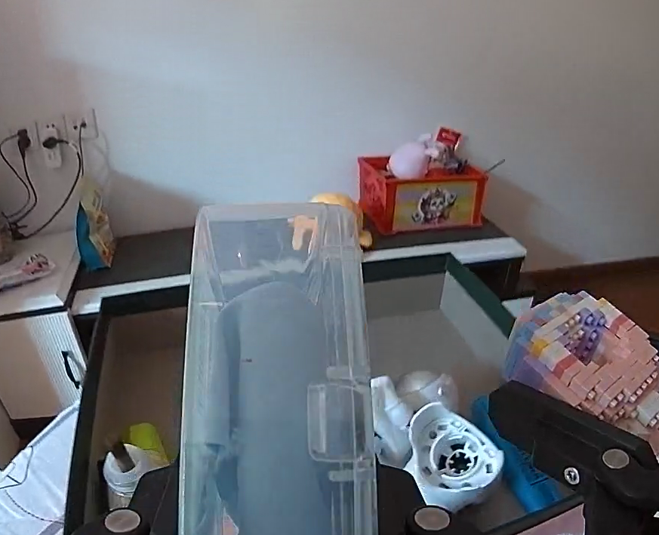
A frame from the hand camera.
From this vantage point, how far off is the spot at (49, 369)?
1.0 m

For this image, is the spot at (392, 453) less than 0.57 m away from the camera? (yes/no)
Yes

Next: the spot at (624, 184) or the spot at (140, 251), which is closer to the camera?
The spot at (140, 251)

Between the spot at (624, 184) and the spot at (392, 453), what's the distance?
2.0 m

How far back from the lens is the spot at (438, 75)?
1.3 m

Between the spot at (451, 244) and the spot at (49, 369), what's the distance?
1.1 m

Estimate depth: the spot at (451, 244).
1.2 m

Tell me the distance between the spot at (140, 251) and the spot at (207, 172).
0.3 m

